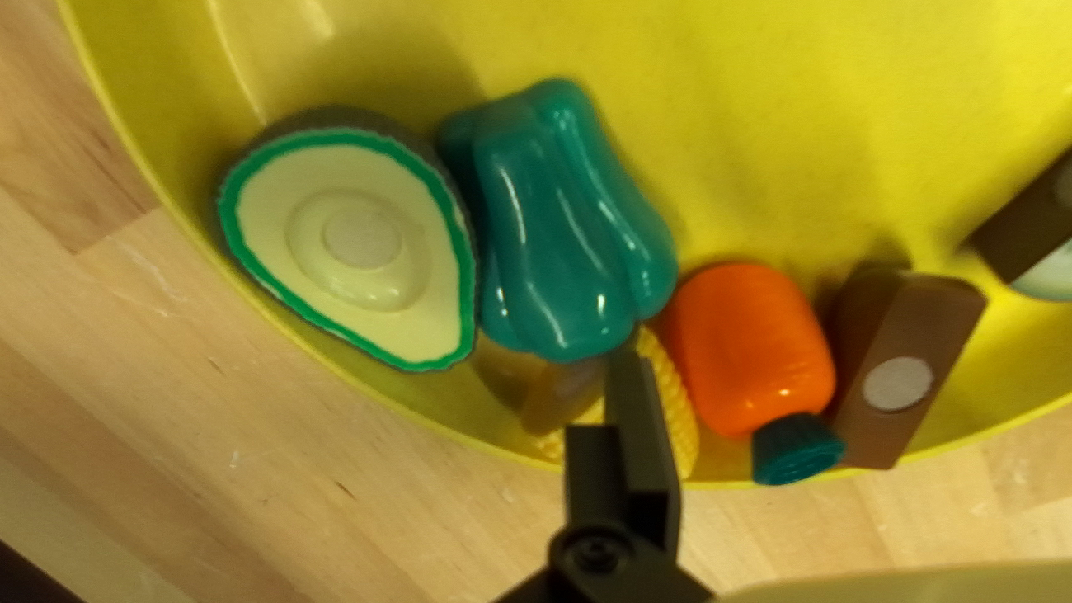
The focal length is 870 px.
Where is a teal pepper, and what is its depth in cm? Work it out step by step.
Position in the image: (572, 231)
Endpoints: (528, 88), (595, 356)
Size in the image = sqrt((595 - 528)^2 + (356 - 88)^2) = 276 px
Physical size ≈ 5.7 cm
Depth = focal length * physical size / size in the image = 870 * 5.7 / 276 = 18.0 cm
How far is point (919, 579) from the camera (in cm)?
7.8
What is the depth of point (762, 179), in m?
0.19
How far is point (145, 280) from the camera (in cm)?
21.2
